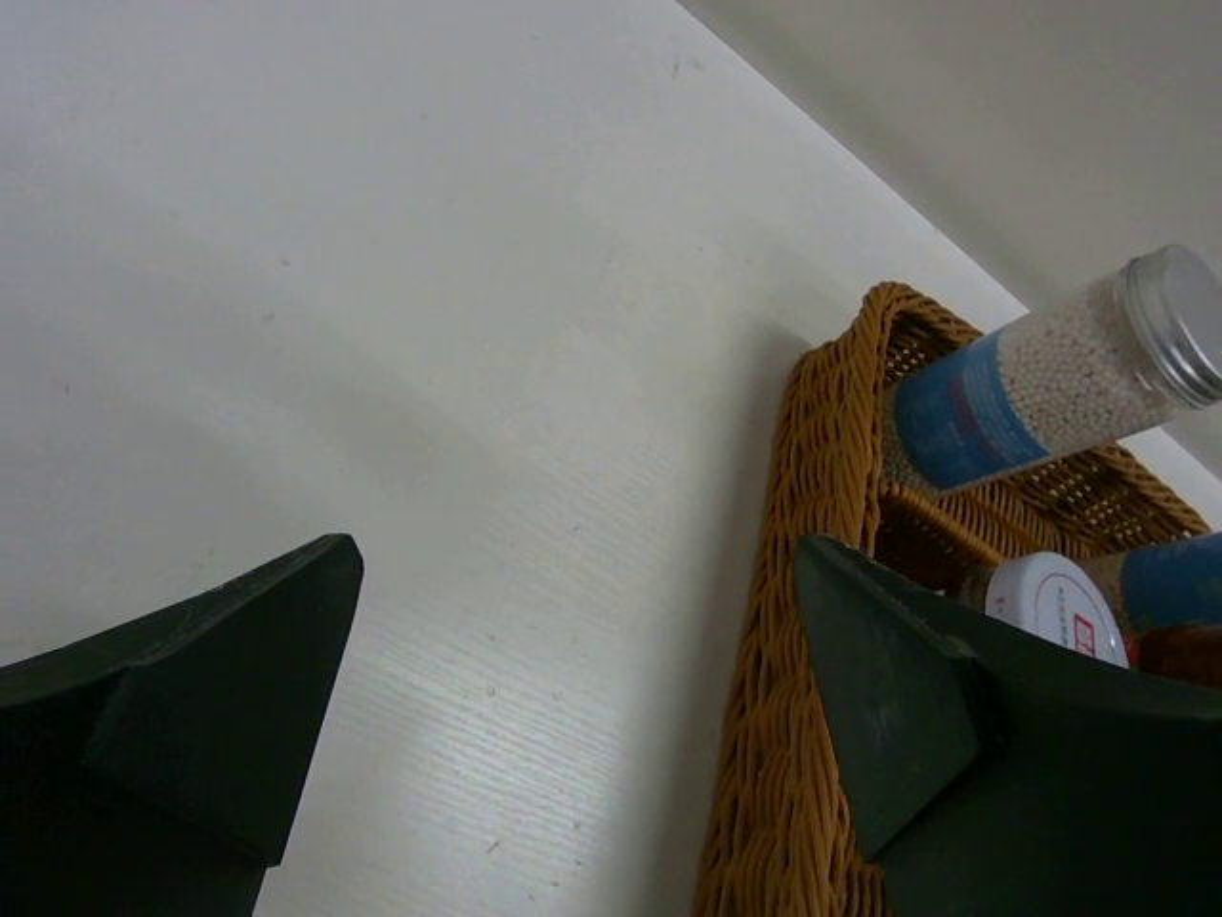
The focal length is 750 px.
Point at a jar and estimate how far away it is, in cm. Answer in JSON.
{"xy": [1093, 371], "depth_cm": 26.3}
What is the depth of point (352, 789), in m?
0.208
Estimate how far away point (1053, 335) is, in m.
0.274
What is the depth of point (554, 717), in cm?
24.7
